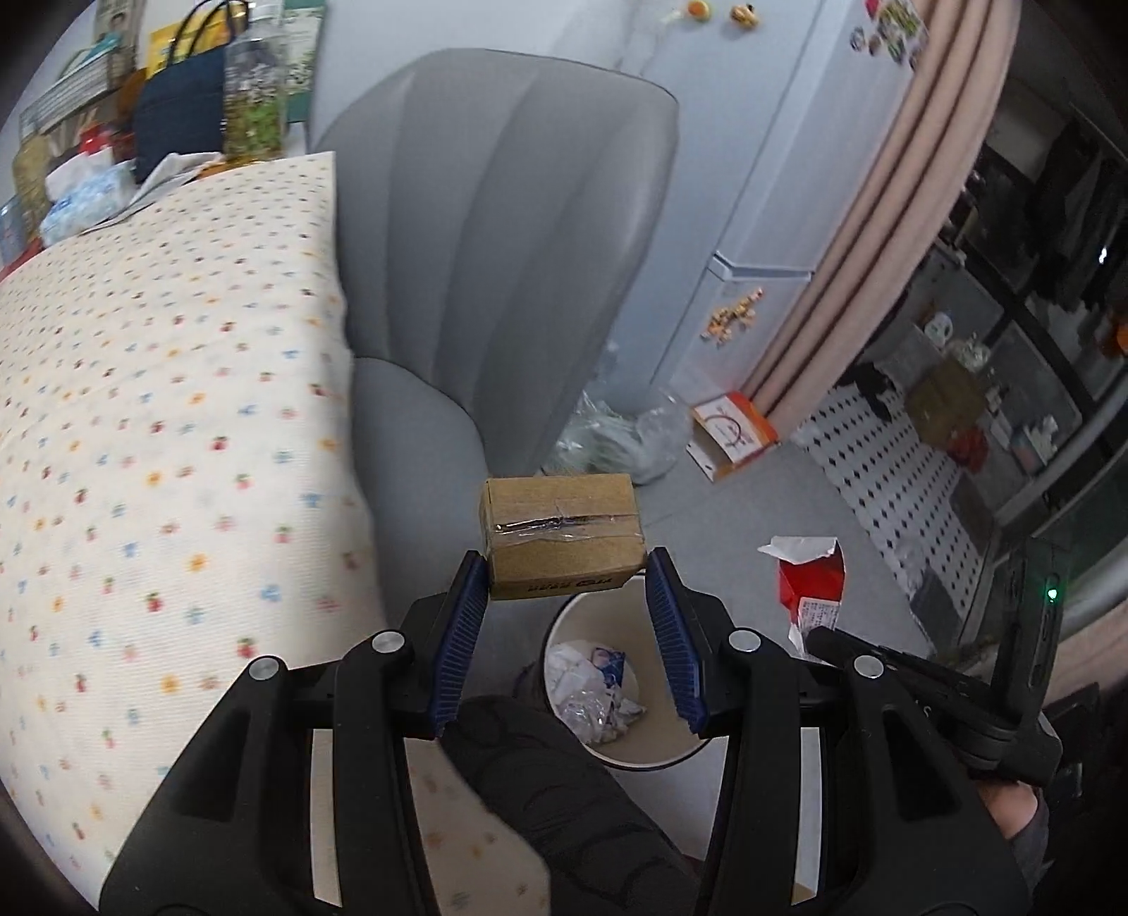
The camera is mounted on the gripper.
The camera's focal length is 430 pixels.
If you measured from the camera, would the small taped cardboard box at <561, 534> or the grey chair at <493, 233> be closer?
The small taped cardboard box

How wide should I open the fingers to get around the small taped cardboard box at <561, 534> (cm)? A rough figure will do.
Roughly 5 centimeters

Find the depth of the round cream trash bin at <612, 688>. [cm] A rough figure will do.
Roughly 62 centimeters

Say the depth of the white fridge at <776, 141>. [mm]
Roughly 573 millimeters

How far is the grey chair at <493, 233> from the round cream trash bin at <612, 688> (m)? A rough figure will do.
Roughly 0.66 meters

